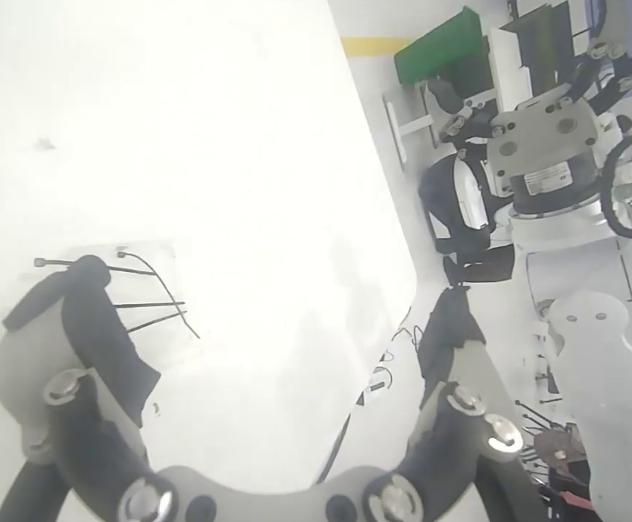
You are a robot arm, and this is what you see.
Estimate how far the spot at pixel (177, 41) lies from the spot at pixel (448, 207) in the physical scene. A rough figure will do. Close to 244 cm.
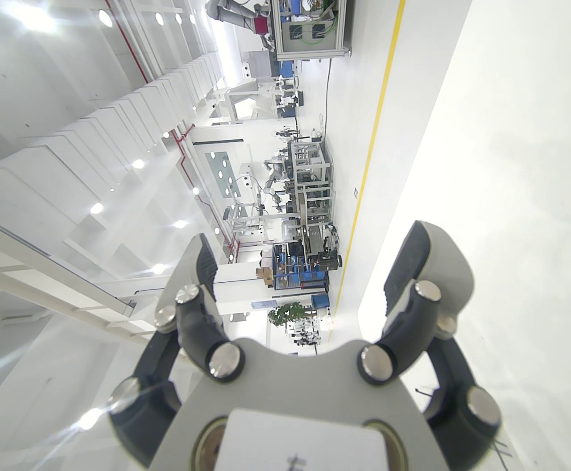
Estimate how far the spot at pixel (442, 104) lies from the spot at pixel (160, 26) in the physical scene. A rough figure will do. Close to 1493 cm.
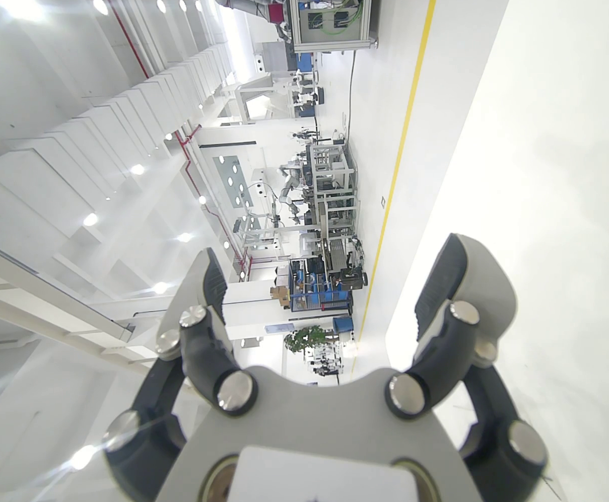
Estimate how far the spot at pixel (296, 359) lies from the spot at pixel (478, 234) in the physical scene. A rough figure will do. Close to 1147 cm.
